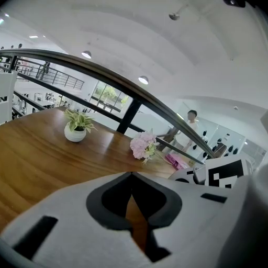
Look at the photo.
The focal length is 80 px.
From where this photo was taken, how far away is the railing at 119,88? 409 millimeters
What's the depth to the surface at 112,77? 363 millimeters
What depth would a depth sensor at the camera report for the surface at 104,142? 282 millimeters
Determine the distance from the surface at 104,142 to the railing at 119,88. 319 millimeters
